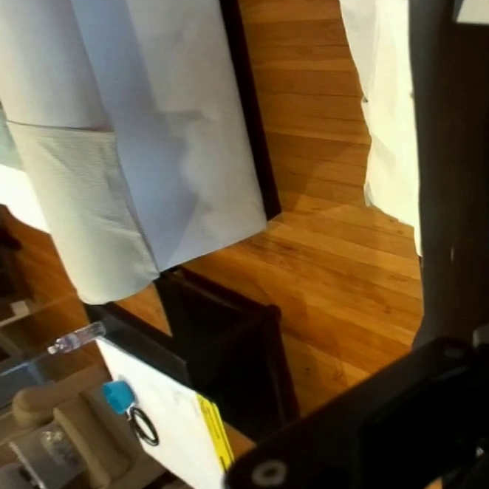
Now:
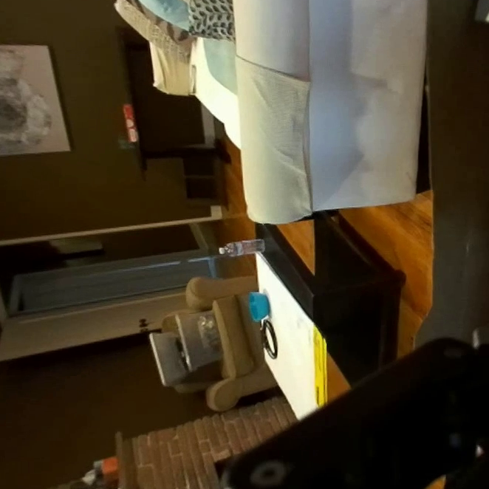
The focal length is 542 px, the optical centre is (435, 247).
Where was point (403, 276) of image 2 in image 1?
[277, 309]
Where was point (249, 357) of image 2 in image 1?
[120, 455]
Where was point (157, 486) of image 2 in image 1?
out of view
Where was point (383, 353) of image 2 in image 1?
[280, 399]
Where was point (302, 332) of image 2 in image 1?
[184, 406]
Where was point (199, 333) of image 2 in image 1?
[46, 451]
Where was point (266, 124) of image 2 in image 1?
[73, 191]
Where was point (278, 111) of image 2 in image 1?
[85, 172]
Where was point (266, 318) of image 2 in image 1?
[132, 406]
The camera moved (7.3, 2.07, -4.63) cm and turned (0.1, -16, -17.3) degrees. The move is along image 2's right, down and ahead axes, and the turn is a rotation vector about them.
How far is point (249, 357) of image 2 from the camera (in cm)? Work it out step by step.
In image 1: (120, 455)
Lens distortion: small
Corrected for the turn = (120, 455) rotated by (-0.1, 16, 17.3) degrees = (256, 361)
Parallax in x = 256 - 249 = 7 px, too small to triangulate
Depth ≈ 455.3 cm
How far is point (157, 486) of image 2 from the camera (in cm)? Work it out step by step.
In image 1: out of view, so can't triangulate
Depth ≈ 371.4 cm
